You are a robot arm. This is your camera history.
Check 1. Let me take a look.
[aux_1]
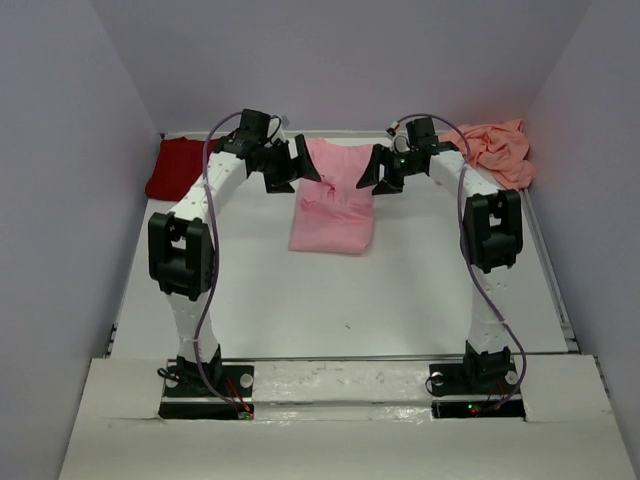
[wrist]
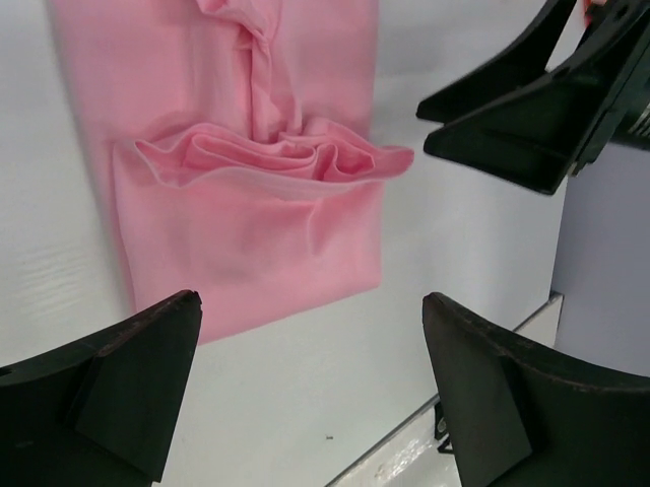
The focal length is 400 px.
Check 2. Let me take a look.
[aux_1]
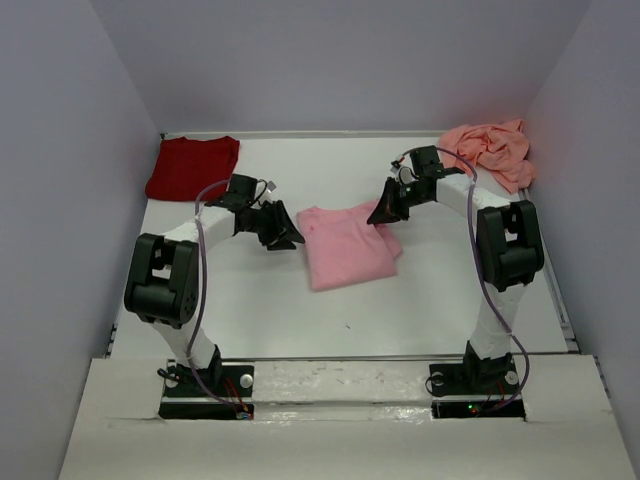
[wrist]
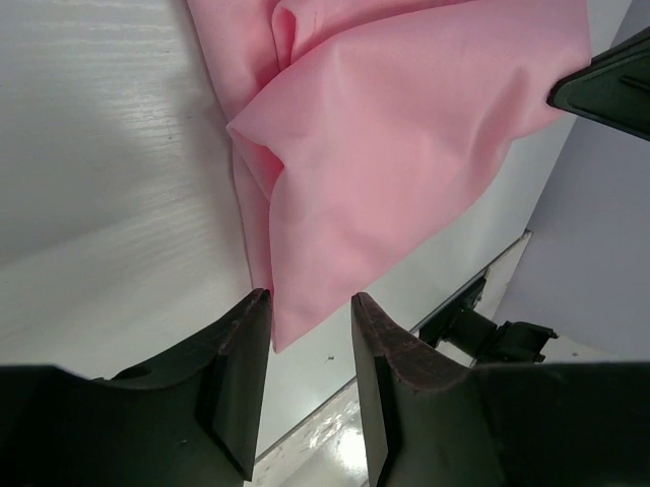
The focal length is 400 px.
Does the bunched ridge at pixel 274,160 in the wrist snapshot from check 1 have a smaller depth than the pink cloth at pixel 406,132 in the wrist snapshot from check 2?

no

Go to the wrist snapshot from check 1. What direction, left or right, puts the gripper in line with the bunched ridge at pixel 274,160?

left

